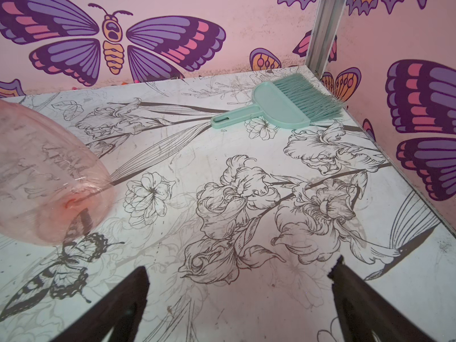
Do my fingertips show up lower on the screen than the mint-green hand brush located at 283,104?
Yes.
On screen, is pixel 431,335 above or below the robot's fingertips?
Below.
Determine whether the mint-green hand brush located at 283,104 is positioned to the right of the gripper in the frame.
Yes.
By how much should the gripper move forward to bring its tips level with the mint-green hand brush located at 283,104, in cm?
25.0
